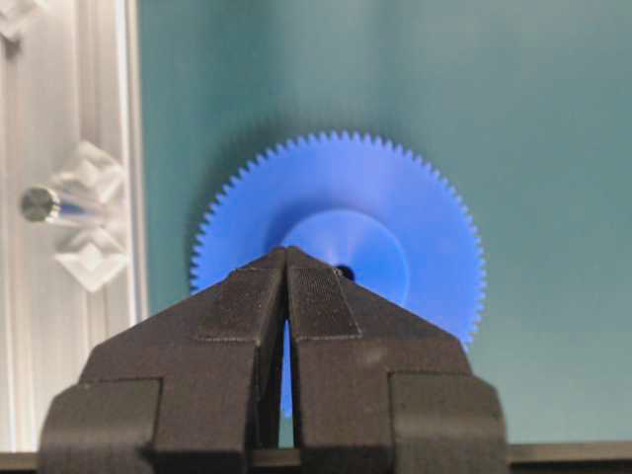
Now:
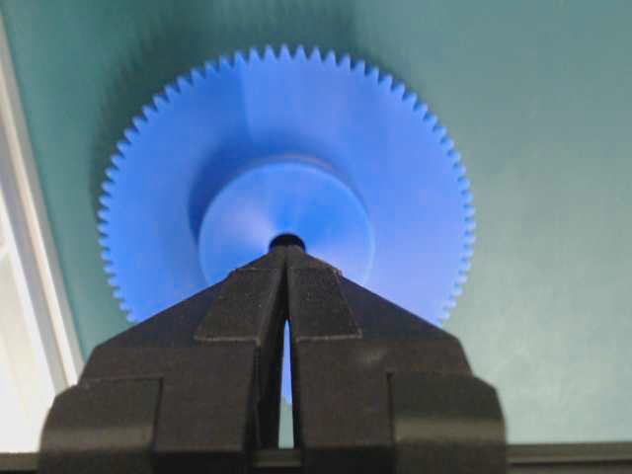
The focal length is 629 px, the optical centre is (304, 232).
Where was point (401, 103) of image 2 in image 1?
[428, 175]
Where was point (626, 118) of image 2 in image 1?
[597, 201]
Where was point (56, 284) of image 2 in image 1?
[148, 311]
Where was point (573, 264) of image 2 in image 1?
[568, 317]
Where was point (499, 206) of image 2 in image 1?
[504, 265]
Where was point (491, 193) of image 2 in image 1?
[498, 254]
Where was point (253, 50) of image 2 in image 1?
[321, 134]
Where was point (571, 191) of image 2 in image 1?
[560, 255]
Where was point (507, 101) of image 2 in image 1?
[505, 184]
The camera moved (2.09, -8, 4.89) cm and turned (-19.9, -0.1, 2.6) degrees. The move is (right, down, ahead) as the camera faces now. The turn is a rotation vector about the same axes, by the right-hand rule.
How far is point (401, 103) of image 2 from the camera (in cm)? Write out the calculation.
Same point in image 1: (428, 175)
Lens distortion: small
Corrected for the turn = (428, 175) rotated by (19.9, 0.1, -2.6) degrees = (433, -69)
Shift in y = -69 - 103 = -172 px
Pixels from centre = -69 - 232 = -301 px
Depth = (focal length * move down - pixels from centre * move ahead) / shift = (629 * (-8) - (-301) * 4.89) / (-172) = (-5032 - (-1471.89)) / (-172) = -3560.11 / (-172) = 20.7 cm
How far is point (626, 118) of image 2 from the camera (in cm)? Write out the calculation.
Same point in image 1: (597, 201)
Lens distortion: small
Corrected for the turn = (597, 201) rotated by (19.9, 0.1, -2.6) degrees = (617, -47)
Shift in y = -47 - 118 = -165 px
Pixels from centre = -47 - 232 = -279 px
Depth = (focal length * move down - pixels from centre * move ahead) / shift = (629 * (-8) - (-279) * 4.89) / (-165) = (-5032 - (-1364.31)) / (-165) = -3667.69 / (-165) = 22.2 cm
